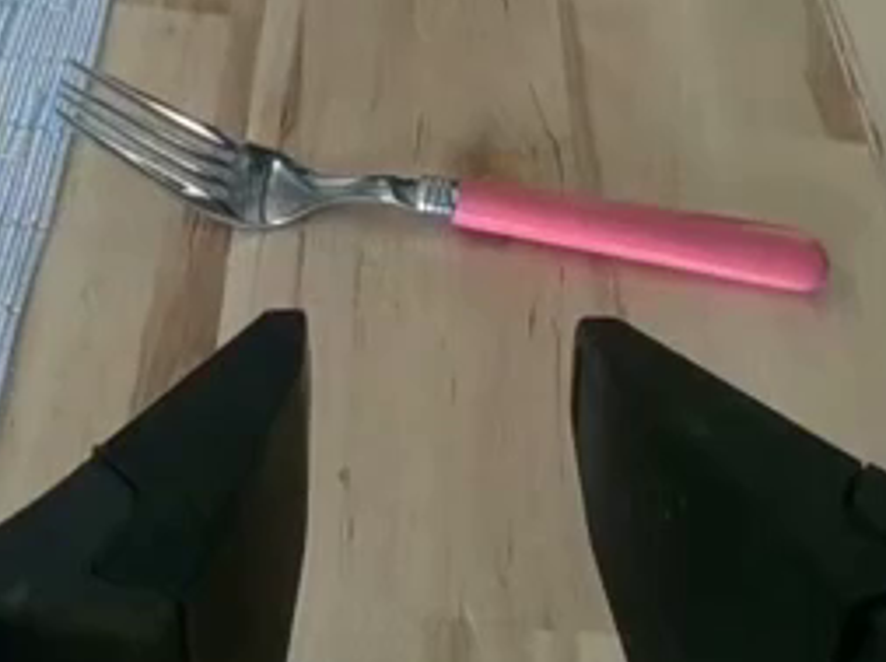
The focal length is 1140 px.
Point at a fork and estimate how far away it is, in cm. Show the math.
Location: (229, 173)
Edges: (69, 125), (799, 294)
Size in pixels = sqrt((799 - 69)**2 + (294 - 125)**2) = 749 px
True size ~ 19.2 cm
Distance from the camera = focal length * true size / size in pixels = 1140 * 19.2 / 749 = 29.2 cm
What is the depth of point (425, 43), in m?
0.332
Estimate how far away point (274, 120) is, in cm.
30.5
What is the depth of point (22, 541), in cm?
6.2
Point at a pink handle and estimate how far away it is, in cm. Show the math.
Location: (726, 250)
Edges: (459, 200), (825, 266)
Size in pixels = sqrt((825 - 459)**2 + (266 - 200)**2) = 372 px
True size ~ 9.3 cm
Distance from the camera = focal length * true size / size in pixels = 1140 * 9.3 / 372 = 28.5 cm
